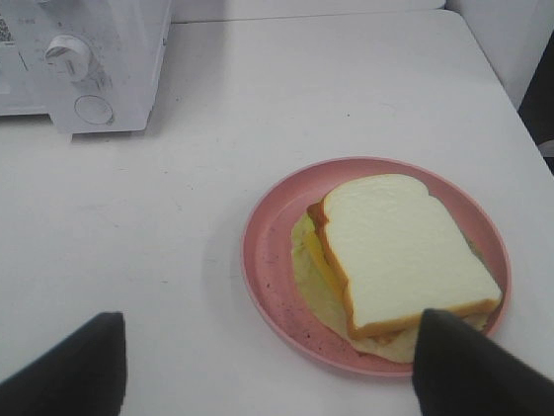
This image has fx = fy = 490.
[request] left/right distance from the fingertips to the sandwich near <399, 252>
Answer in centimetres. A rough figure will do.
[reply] 10cm right.
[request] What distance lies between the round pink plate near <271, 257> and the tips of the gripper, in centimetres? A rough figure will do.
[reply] About 30cm.
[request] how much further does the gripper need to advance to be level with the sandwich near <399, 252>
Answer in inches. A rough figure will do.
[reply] About 9in.
